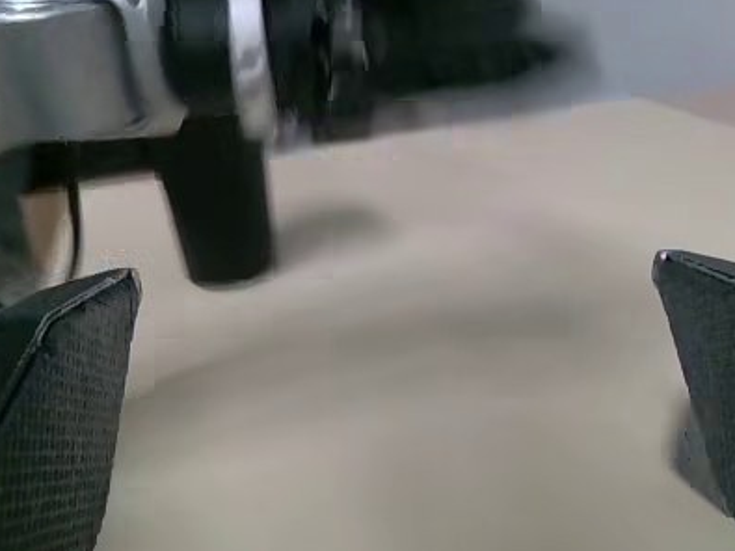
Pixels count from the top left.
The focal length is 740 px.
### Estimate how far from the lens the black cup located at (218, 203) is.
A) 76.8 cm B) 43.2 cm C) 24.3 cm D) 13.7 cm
B

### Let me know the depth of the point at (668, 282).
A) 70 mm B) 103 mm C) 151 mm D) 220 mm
B

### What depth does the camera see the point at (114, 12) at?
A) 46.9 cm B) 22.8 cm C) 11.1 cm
B

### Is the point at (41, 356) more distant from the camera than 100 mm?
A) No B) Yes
A

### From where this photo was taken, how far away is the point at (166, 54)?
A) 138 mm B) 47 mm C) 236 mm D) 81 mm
C

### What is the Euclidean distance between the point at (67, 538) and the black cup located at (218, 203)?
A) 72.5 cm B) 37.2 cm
B

